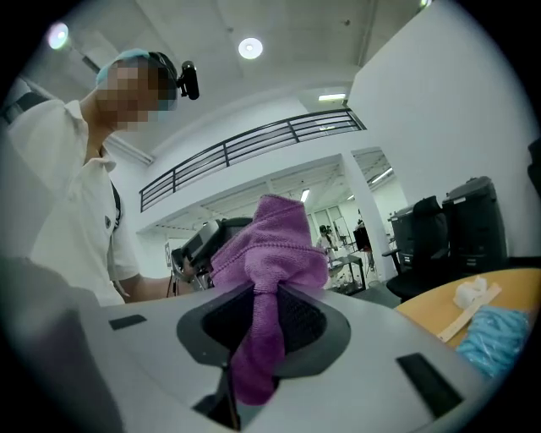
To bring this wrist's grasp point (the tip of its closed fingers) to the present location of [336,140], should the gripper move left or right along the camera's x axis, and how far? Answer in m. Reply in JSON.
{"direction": "right", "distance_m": 1.277}

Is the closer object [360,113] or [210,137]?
[360,113]

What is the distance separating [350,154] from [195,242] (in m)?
2.622

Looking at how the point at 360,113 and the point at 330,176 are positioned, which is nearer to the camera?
the point at 360,113

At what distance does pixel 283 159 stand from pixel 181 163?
2532 mm

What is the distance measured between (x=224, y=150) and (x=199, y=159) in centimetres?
65.4

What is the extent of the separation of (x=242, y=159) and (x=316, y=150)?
146.2cm

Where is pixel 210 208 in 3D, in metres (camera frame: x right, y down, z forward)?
(-1.539, -0.256, 3.268)

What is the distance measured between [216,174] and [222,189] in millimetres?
349

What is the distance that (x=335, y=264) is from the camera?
1.855 m

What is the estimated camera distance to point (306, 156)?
2050 mm

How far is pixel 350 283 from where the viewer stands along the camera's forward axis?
186.8cm

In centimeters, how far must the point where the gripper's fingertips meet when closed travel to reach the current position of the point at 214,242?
11.5

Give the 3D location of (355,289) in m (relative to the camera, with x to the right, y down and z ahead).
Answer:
(1.421, 1.154, 1.650)

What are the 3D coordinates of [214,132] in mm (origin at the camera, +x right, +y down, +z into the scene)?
(-1326, -2153, 2719)

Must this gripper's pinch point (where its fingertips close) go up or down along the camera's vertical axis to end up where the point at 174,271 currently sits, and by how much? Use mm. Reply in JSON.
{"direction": "down", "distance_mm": 50}

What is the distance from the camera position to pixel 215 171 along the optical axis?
2535 millimetres

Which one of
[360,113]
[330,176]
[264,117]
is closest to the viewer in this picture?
[360,113]

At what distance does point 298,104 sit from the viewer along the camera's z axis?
8.505 ft

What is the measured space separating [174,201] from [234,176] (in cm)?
157.4

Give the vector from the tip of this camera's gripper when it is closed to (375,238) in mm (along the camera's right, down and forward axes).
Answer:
(1727, 266, 1542)

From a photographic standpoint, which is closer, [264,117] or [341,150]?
[341,150]

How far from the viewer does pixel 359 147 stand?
1881mm

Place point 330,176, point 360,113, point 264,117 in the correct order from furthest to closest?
point 330,176 → point 264,117 → point 360,113

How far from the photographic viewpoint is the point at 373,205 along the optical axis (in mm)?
1729

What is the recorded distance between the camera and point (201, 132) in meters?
2.773

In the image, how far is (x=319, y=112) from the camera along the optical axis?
2.336 meters
